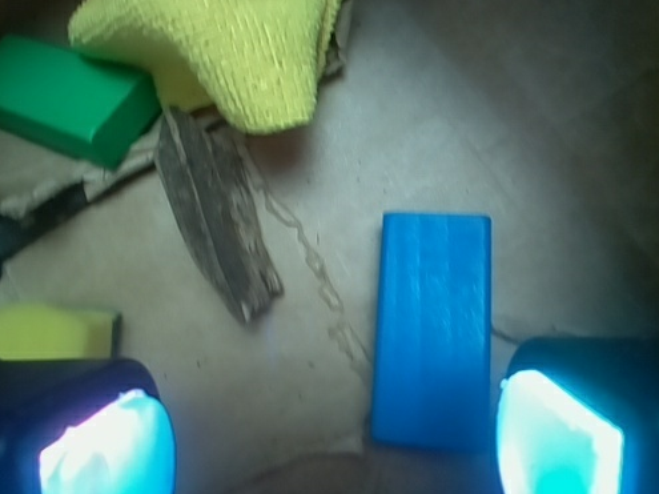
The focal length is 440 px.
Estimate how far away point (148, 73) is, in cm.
13.1
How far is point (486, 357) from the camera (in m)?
0.11
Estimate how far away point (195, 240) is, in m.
0.12
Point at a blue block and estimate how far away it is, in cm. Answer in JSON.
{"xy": [432, 350], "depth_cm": 11.4}
